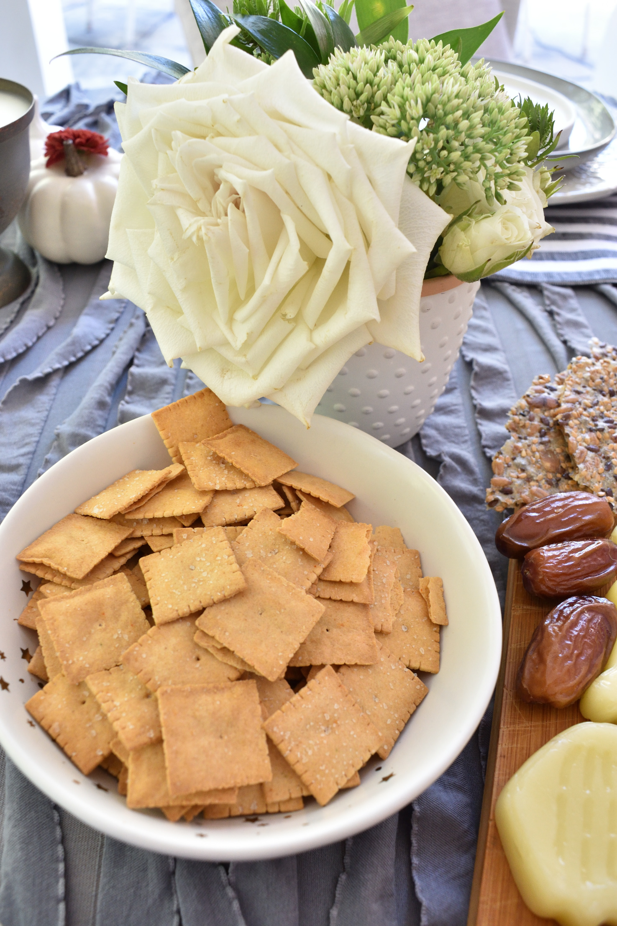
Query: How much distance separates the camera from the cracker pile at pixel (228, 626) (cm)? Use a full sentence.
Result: The cracker pile at pixel (228, 626) sits 31.6 cm from the camera.
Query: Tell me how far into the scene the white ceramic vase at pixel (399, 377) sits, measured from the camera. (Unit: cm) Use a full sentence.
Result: Along the camera's viewing axis, the white ceramic vase at pixel (399, 377) is 38.5 cm out.
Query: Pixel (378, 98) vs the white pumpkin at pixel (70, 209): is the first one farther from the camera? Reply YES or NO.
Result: NO
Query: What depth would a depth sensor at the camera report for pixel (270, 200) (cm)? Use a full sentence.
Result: The camera is separated from pixel (270, 200) by 30.8 cm.
